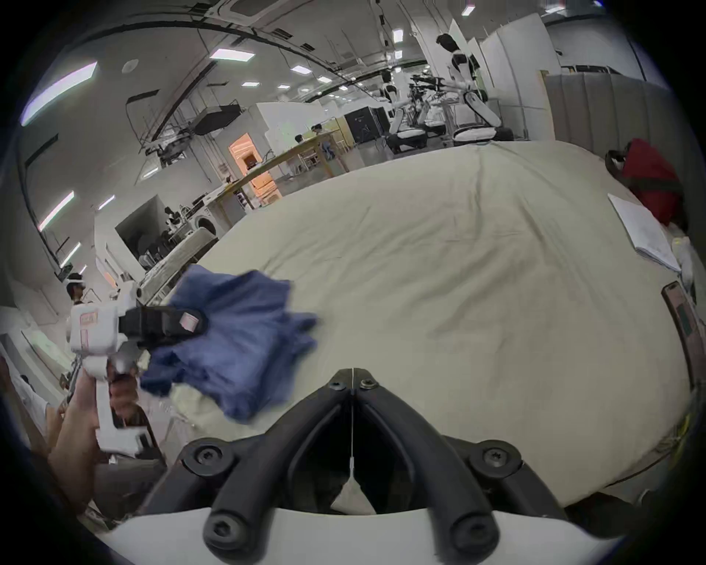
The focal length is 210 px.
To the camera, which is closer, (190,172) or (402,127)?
(402,127)

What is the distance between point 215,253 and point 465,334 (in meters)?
1.122

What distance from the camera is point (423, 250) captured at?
308 mm

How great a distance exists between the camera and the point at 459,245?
0.931 feet

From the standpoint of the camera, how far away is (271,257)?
51.6 cm

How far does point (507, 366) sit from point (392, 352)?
0.118m

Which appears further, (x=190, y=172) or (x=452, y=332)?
(x=190, y=172)

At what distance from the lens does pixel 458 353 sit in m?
0.178

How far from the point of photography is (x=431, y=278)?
0.853ft

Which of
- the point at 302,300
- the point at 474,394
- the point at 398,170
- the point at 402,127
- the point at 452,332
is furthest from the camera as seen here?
the point at 402,127

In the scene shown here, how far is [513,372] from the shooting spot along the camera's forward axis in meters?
0.140

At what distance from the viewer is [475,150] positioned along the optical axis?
0.641 m

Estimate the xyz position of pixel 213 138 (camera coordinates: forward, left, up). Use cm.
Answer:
(539.3, 518.7, 536.3)

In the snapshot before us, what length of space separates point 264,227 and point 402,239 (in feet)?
2.178

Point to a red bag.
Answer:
[649, 180]

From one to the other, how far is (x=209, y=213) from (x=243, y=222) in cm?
169.3

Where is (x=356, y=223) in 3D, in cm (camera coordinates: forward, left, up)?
(47.1, -0.7, 13.8)

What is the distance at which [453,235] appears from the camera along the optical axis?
0.305m
